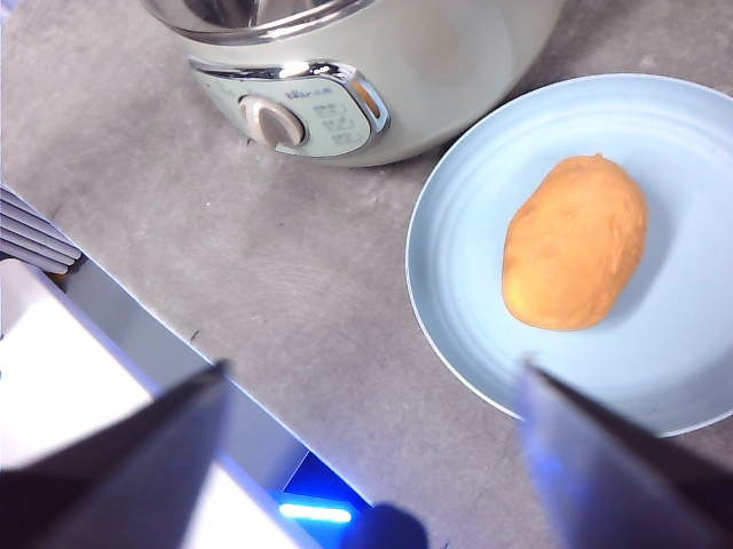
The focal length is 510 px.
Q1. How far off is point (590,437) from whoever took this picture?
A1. I'd say 0.081 meters.

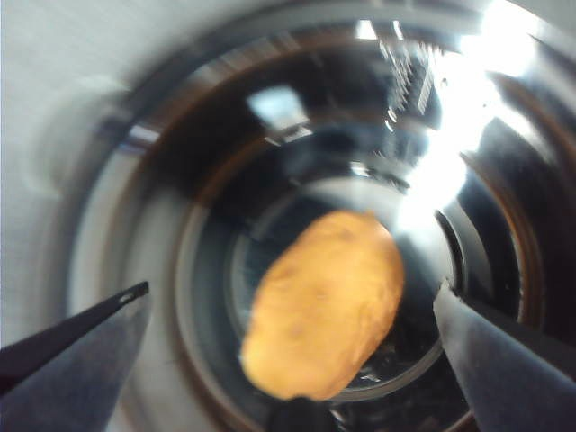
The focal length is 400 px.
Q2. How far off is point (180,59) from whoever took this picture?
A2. I'd say 0.197 meters.

